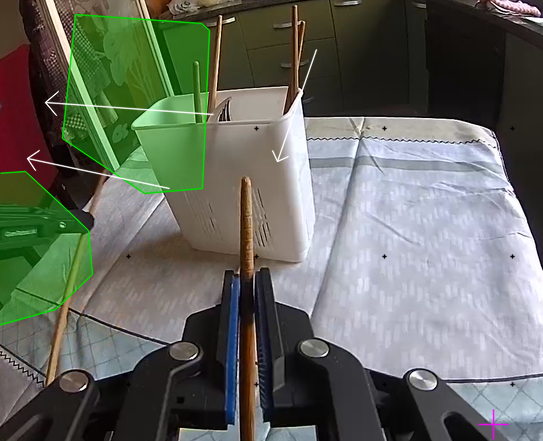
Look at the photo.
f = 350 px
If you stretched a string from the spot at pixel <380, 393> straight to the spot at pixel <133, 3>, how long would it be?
1718mm
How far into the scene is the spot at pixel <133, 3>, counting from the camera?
1287mm
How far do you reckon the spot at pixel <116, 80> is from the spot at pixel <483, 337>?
1308mm
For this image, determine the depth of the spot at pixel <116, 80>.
1126mm
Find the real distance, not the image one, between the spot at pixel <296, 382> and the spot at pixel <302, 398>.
5mm
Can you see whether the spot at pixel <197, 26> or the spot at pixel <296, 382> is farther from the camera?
The spot at pixel <197, 26>
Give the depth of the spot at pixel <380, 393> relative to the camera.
73mm
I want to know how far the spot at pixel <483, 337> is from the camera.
243mm
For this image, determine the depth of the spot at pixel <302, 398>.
71mm
